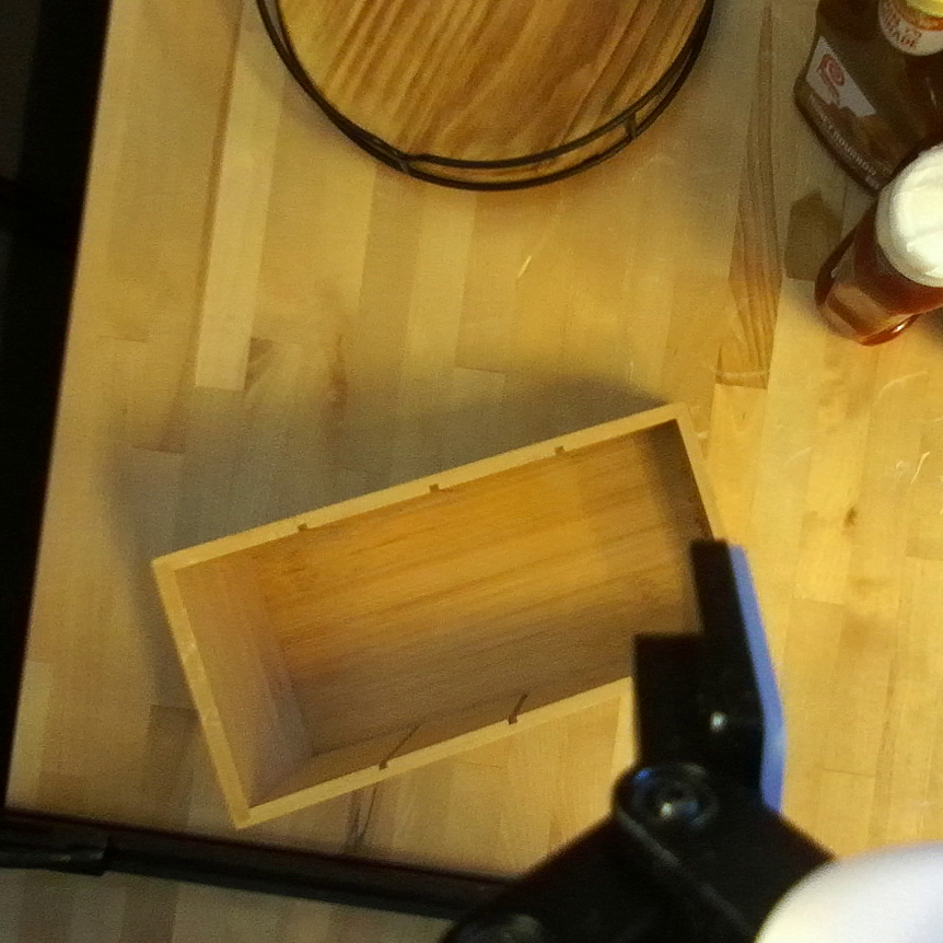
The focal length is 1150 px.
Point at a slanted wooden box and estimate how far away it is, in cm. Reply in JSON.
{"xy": [400, 623], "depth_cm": 61.4}
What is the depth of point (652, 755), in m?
0.117
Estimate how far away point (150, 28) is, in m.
0.627
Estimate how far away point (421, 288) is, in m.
0.622
